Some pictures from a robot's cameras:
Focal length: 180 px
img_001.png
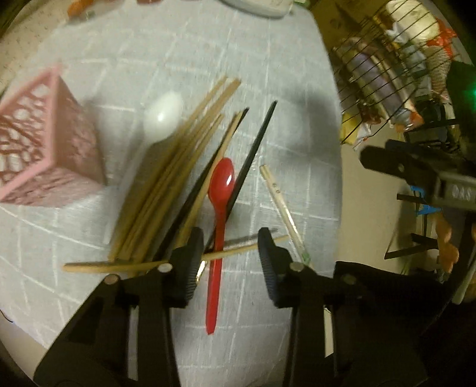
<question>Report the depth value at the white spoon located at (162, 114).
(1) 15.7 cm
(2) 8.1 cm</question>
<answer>1</answer>
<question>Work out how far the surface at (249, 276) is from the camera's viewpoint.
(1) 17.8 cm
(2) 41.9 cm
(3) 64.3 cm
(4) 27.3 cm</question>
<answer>1</answer>
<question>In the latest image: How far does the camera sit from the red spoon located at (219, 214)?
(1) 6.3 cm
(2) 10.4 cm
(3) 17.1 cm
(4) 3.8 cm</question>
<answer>3</answer>
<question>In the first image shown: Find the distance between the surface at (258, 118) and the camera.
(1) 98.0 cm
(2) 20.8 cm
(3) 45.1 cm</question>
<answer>2</answer>
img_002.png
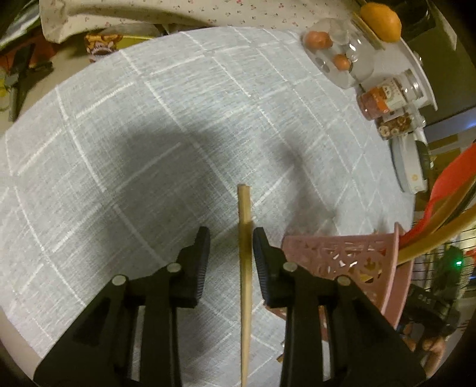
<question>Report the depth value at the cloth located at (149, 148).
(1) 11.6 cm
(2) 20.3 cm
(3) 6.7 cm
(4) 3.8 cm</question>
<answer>1</answer>
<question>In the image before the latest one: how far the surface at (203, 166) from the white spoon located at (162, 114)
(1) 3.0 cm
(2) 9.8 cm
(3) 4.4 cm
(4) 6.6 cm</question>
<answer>4</answer>
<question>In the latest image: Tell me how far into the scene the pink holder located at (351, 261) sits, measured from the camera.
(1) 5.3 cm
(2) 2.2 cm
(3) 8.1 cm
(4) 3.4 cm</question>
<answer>3</answer>
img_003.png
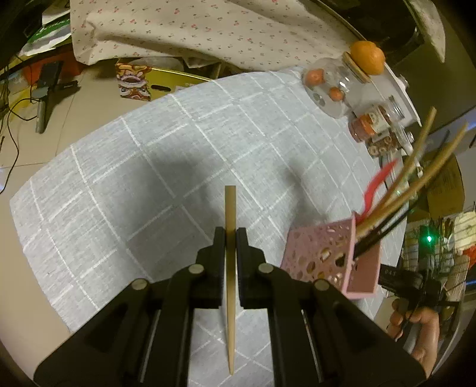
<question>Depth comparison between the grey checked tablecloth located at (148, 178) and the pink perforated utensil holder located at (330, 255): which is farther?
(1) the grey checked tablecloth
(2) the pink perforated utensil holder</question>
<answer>1</answer>
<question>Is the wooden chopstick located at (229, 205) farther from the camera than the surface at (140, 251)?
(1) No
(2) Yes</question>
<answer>1</answer>
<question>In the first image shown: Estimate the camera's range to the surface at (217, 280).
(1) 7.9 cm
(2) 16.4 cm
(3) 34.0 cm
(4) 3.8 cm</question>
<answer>2</answer>
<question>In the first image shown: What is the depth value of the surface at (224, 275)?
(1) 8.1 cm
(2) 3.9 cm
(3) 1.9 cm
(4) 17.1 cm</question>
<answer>4</answer>
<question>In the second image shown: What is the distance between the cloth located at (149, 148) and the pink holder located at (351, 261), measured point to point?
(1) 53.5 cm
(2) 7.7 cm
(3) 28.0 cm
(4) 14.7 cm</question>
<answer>4</answer>
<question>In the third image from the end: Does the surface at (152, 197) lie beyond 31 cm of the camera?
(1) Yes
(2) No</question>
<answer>2</answer>
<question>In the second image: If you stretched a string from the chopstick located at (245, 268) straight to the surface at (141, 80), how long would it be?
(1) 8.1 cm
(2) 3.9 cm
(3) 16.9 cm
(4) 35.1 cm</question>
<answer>3</answer>
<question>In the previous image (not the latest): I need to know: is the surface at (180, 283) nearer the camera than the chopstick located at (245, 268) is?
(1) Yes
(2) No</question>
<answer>1</answer>
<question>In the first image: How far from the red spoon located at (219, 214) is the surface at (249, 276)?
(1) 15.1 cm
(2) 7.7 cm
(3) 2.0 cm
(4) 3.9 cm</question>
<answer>2</answer>
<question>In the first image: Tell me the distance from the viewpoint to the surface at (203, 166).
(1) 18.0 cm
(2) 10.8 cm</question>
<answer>1</answer>
